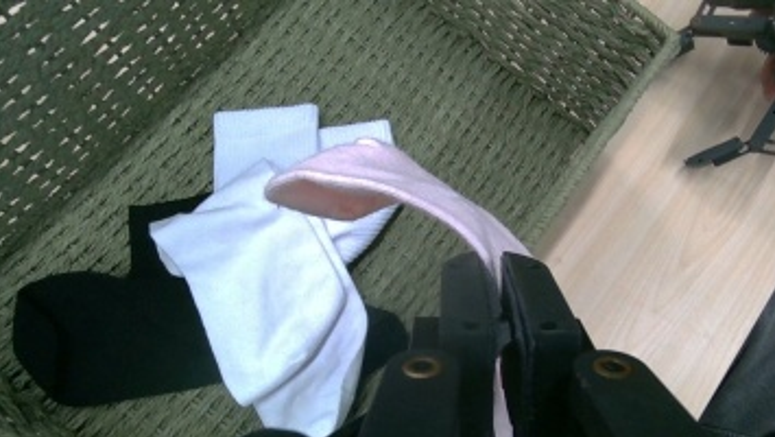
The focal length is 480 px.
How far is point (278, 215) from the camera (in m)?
0.29
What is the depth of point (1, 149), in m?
0.25
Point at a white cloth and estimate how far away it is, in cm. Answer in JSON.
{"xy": [254, 252], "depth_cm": 28.3}
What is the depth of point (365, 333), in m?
0.29
